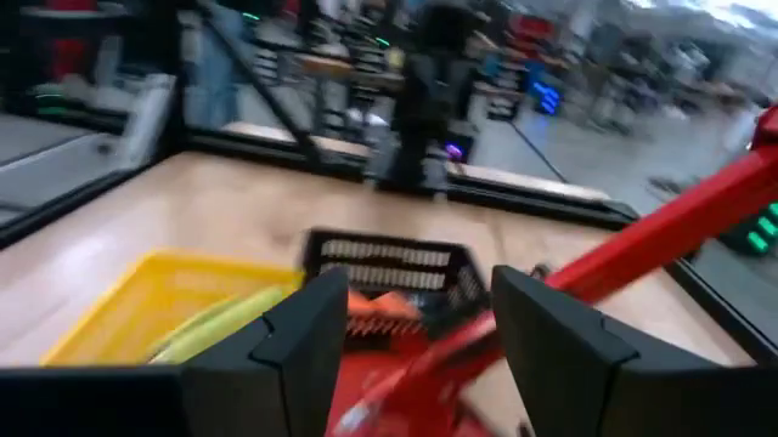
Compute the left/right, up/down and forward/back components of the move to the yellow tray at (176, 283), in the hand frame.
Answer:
Left 6.6 in, down 3.7 in and forward 6.3 in.
